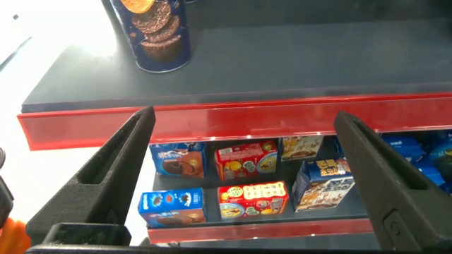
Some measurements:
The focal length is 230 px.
The distance of the dark blue cracker box at (170, 208) from the navy can at (152, 18) is about 372 millimeters.
Along the camera's viewing axis, the navy can at (152, 18) is 211 millimeters out.
Along the camera's viewing axis, the dark blue cracker box at (170, 208) is 470 millimeters out.
